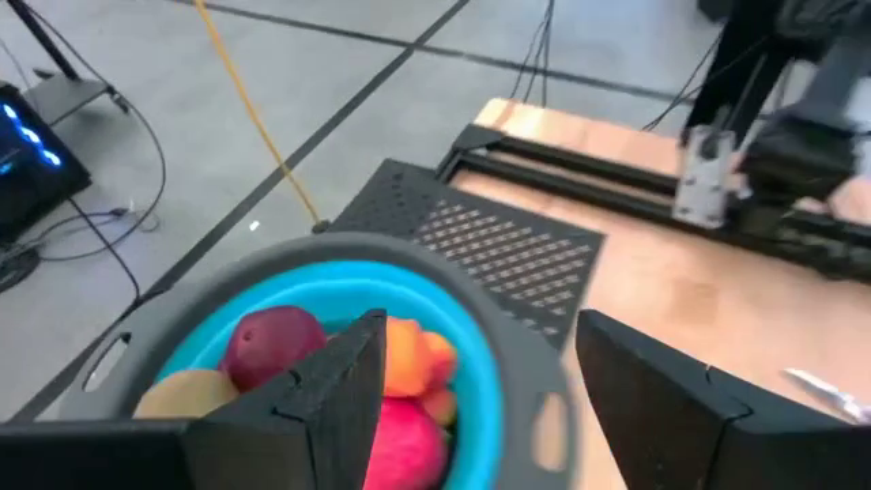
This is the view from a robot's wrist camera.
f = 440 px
Nudging the fruit at (279, 335) so it sits nearer the image's vertical centre line means moving it which way, right or left?

right

Which side edge of the frame is the fruit at (279, 335) closest to: right or left?

left

